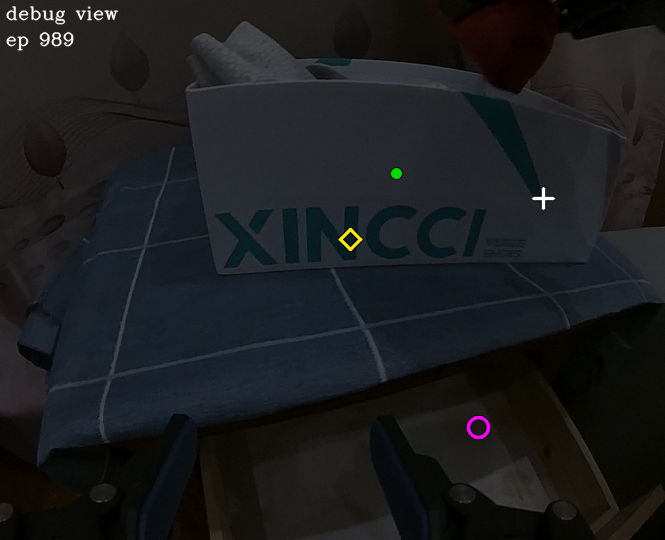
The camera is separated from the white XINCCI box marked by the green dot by 19 cm.
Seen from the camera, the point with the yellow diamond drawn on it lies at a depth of 22 cm.
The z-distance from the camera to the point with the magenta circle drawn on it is 37 cm.
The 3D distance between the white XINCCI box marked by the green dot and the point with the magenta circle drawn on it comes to 32 cm.
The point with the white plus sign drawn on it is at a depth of 21 cm.
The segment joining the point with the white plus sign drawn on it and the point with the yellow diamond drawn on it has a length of 13 cm.
